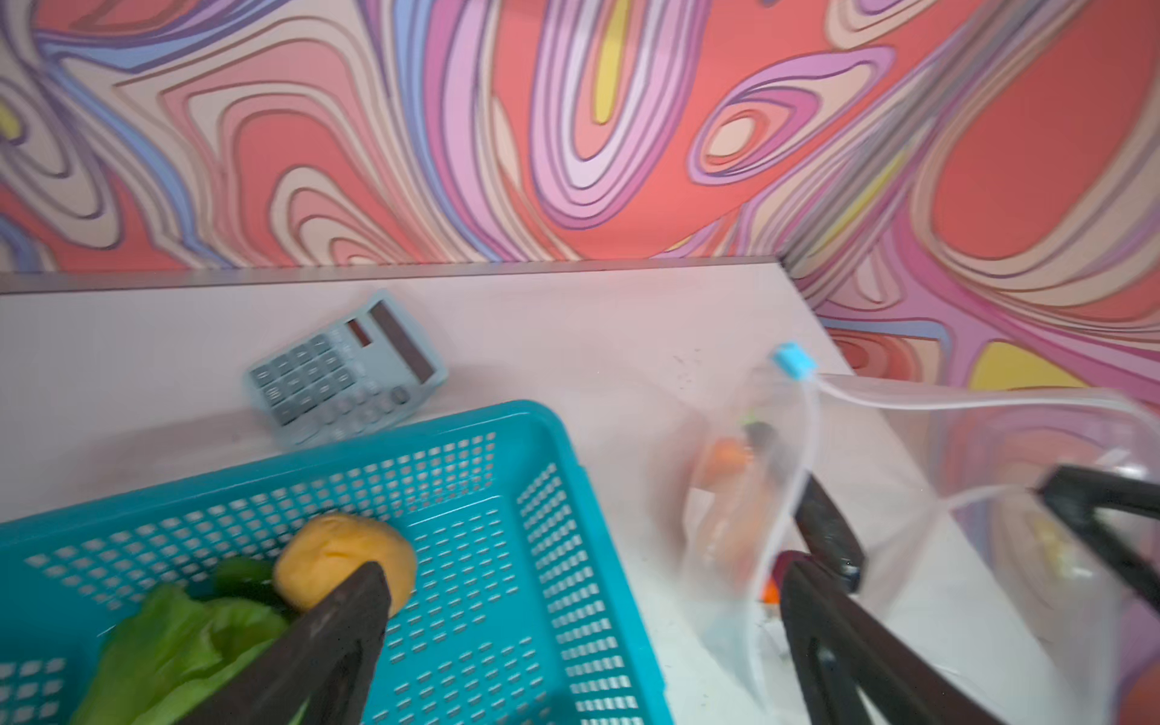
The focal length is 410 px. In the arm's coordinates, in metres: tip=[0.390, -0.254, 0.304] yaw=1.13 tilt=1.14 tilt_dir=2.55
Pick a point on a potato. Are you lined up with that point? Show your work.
Potato: at (336, 542)
Going straight down, the gripper lands at: (466, 660)
Offset right in the picture ≈ -0.099 m
Offset up in the picture ≈ 0.056 m
Picture right, in the arm's axes = (cos(yaw), sin(yaw)) = (cos(1.13), sin(1.13)) = (0.427, 0.904)
Picture up, in the arm's axes = (-sin(yaw), cos(yaw)) = (-0.904, 0.427)
Move = offset right × picture right + offset up × picture up = -0.099 × (0.427, 0.904) + 0.056 × (-0.904, 0.427) = (-0.093, -0.066) m
Goal = tip + move = (0.390, -0.254) + (-0.093, -0.066) = (0.297, -0.320) m
Length of the move = √((-0.093)² + (-0.066)²) = 0.114 m
Lined up (within 0.02 m)? 0.114 ≥ 0.02, so no
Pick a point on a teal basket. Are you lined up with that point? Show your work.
Teal basket: at (517, 640)
Going straight down, the gripper lands at: (466, 660)
Offset right in the picture ≈ 0.038 m
Offset up in the picture ≈ 0.011 m
Picture right, in the arm's axes = (cos(yaw), sin(yaw)) = (cos(1.13), sin(1.13)) = (0.427, 0.904)
Picture up, in the arm's axes = (-sin(yaw), cos(yaw)) = (-0.904, 0.427)
Move = offset right × picture right + offset up × picture up = 0.038 × (0.427, 0.904) + 0.011 × (-0.904, 0.427) = (0.006, 0.039) m
Goal = tip + move = (0.390, -0.254) + (0.006, 0.039) = (0.396, -0.215) m
Length of the move = √(0.006² + 0.039²) = 0.039 m
Lined up (within 0.02 m)? 0.039 ≥ 0.02, so no
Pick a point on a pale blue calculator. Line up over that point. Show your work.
Pale blue calculator: at (344, 383)
Going straight down, the gripper lands at: (466, 660)
Offset right in the picture ≈ -0.144 m
Offset up in the picture ≈ 0.194 m
Picture right, in the arm's axes = (cos(yaw), sin(yaw)) = (cos(1.13), sin(1.13)) = (0.427, 0.904)
Picture up, in the arm's axes = (-sin(yaw), cos(yaw)) = (-0.904, 0.427)
Move = offset right × picture right + offset up × picture up = -0.144 × (0.427, 0.904) + 0.194 × (-0.904, 0.427) = (-0.237, -0.047) m
Goal = tip + move = (0.390, -0.254) + (-0.237, -0.047) = (0.153, -0.301) m
Length of the move = √((-0.237)² + (-0.047)²) = 0.242 m
Lined up before moving (within 0.02 m)? 0.242 ≥ 0.02, so no
